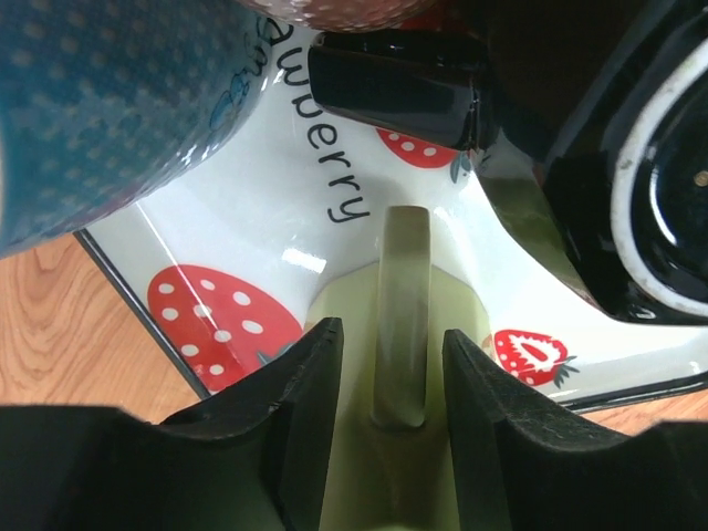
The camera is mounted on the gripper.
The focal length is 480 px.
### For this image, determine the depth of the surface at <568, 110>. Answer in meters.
0.064 meters

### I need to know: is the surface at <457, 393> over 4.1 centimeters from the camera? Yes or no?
Yes

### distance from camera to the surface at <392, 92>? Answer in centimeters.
10.4 centimeters

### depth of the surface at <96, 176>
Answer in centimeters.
9.7 centimeters

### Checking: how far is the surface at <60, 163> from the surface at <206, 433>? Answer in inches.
2.2 inches

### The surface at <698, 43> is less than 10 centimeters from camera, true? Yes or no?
Yes

